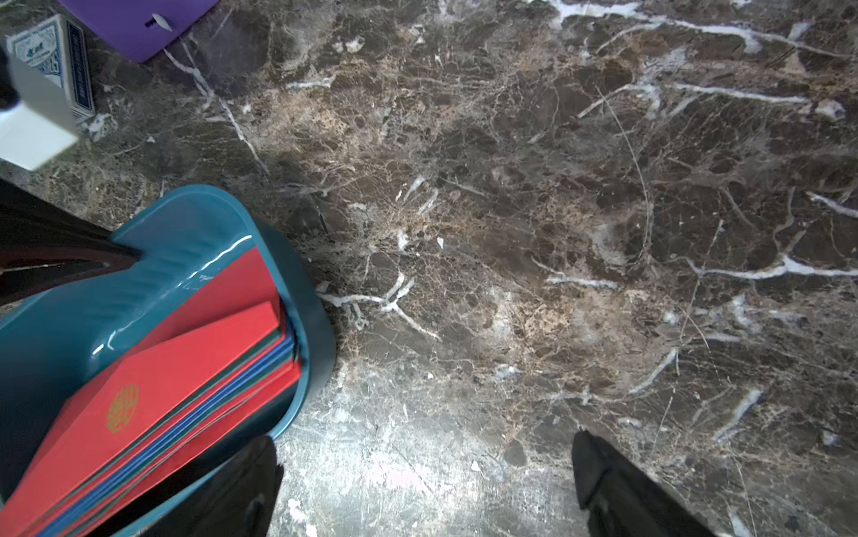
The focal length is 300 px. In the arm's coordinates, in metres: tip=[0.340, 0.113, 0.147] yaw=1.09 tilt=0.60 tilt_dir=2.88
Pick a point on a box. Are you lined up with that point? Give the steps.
Box: pixel (69, 316)
Where the gripper would land, going straight down: (452, 370)
Gap right in the image ≈ -0.291 m
Gap up in the image ≈ 0.037 m
Image right, in the arm's axes = (cos(yaw), sin(yaw)) = (cos(1.09), sin(1.09)) = (0.462, 0.887)
Image up, in the arm's axes = (-sin(yaw), cos(yaw)) = (-0.887, 0.462)
Move = gap right × image right + gap up × image up = -0.291 × (0.462, 0.887) + 0.037 × (-0.887, 0.462) = (-0.167, -0.241) m
Goal = tip + move = (0.340, 0.113) + (-0.167, -0.241) = (0.173, -0.128) m
Distance to move = √((-0.167)² + (-0.241)²) = 0.293 m
Lined up (within 0.02 m)? 0.293 ≥ 0.02, so no
